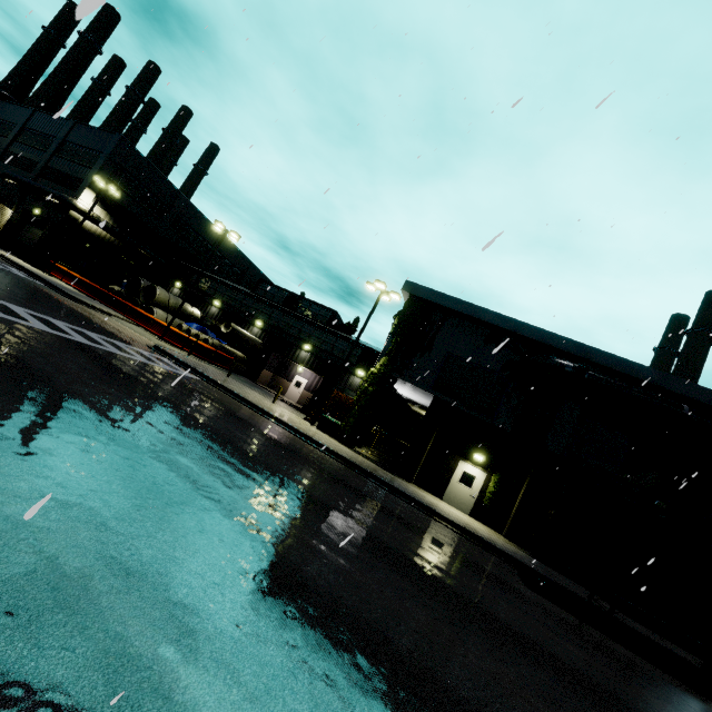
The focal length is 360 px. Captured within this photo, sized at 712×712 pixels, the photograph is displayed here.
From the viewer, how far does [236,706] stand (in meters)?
2.79

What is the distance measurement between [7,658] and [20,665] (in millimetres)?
103

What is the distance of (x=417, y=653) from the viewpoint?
15.6ft

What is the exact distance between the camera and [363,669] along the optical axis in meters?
3.93

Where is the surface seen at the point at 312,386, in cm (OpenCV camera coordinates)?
(-431, 300, 3494)

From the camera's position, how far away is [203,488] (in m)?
6.25

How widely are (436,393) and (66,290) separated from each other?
26416mm

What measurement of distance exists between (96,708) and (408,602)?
4.96m

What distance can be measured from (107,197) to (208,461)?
131 ft

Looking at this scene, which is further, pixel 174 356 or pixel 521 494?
pixel 174 356

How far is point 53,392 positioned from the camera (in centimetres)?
703

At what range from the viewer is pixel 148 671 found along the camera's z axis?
8.88 ft

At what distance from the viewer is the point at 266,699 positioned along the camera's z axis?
2982 mm

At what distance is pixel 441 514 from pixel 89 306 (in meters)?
26.1

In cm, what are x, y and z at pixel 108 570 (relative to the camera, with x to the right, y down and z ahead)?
(-240, 207, 345)

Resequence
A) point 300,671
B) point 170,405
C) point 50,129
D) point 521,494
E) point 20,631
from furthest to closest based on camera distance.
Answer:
point 50,129 → point 521,494 → point 170,405 → point 300,671 → point 20,631

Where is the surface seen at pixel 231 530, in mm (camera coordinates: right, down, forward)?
(-1876, 2633, 5383)

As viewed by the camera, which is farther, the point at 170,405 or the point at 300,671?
the point at 170,405

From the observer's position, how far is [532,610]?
9.29 meters

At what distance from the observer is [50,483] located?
4.27 metres

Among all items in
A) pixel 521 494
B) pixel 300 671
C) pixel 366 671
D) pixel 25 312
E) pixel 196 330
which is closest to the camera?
pixel 300 671

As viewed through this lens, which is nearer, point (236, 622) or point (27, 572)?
point (27, 572)

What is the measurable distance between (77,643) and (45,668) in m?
0.26
